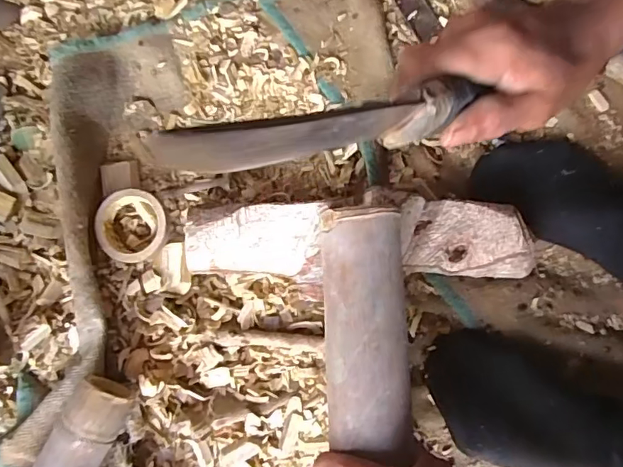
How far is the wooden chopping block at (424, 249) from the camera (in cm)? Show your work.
Opposite edges: (185, 258), (534, 243)
Actual span ≈ 34.8 cm
Apparent span = √((534 - 185)² + (258 - 243)²) = 349 px
Focal length ≈ 500 px
Depth = focal length · actual span / apparent span = 500 · 34.8 / 349 = 49.9 cm
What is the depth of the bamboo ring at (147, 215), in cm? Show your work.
Opposite edges: (130, 188), (130, 263)
Actual span ≈ 7.9 cm
Apparent span = 263 - 188 = 75 px
Depth = focal length · actual span / apparent span = 500 · 7.9 / 75 = 52.7 cm
